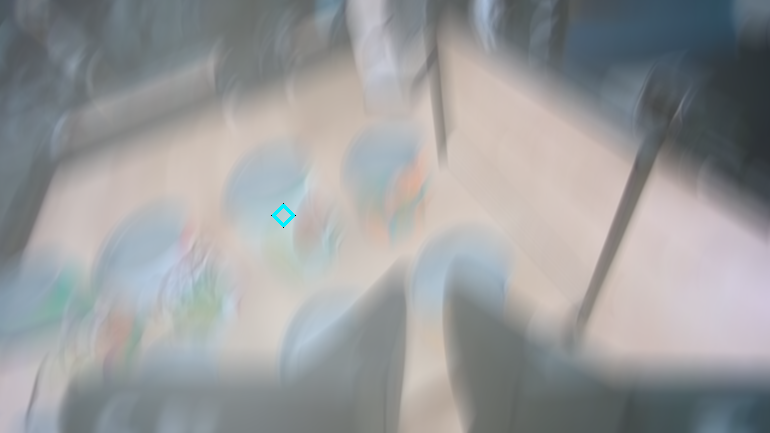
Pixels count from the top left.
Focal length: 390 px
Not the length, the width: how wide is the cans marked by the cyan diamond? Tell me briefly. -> Somewhere near 57 millimetres.
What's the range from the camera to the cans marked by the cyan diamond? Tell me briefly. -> Approximately 268 millimetres.
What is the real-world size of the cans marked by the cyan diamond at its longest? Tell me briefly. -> Probably 103 millimetres.
